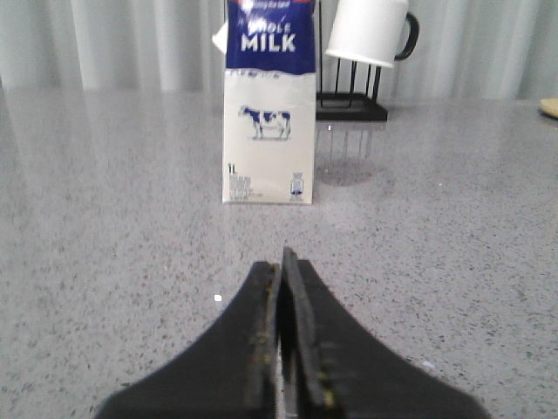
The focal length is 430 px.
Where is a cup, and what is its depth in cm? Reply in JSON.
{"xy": [367, 28], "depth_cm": 52.6}
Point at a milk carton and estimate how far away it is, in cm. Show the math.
Pixel: (270, 72)
Edge pixels: (224, 100), (314, 102)
Size in the image = sqrt((314 - 224)^2 + (102 - 100)^2) = 90 px
Physical size ≈ 6.6 cm
Distance from the camera = focal length * physical size / size in the image = 430 * 6.6 / 90 = 31.5 cm
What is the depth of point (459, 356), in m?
0.21
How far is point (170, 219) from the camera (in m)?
0.33
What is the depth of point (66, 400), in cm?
18.2
